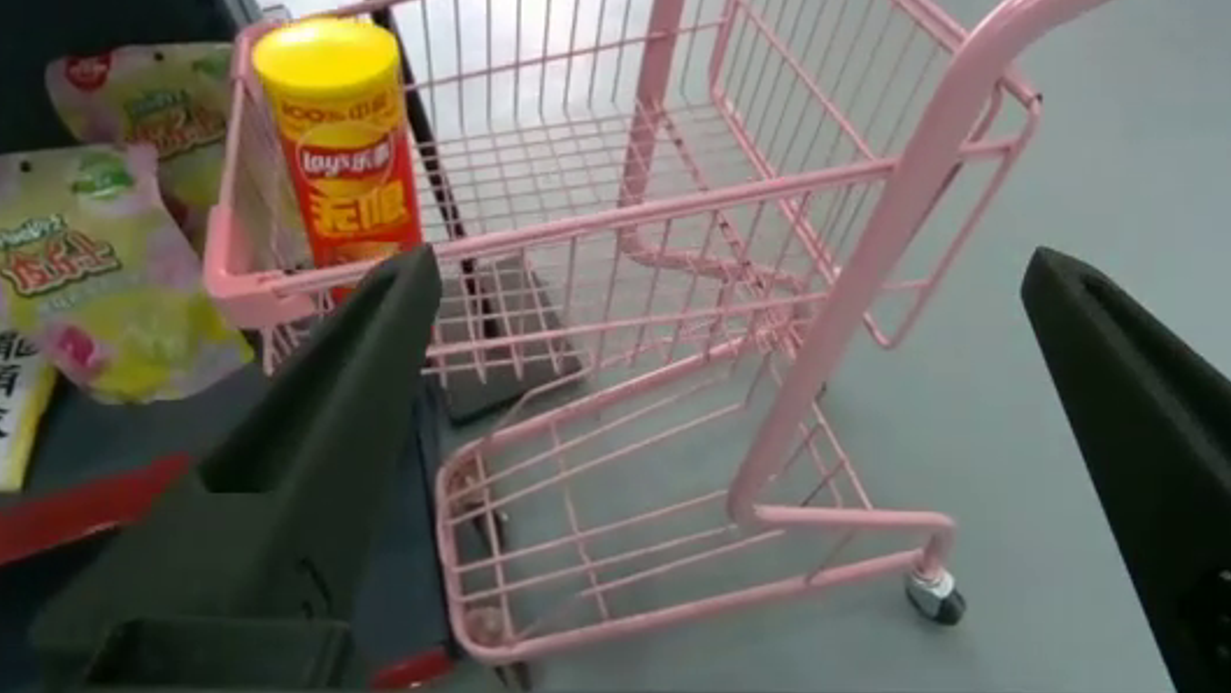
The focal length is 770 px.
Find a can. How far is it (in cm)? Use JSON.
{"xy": [345, 143], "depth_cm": 40.3}
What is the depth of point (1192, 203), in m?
1.552
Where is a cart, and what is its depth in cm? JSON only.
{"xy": [950, 136], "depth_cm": 40.7}
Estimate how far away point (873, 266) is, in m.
0.473
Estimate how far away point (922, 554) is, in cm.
94.8
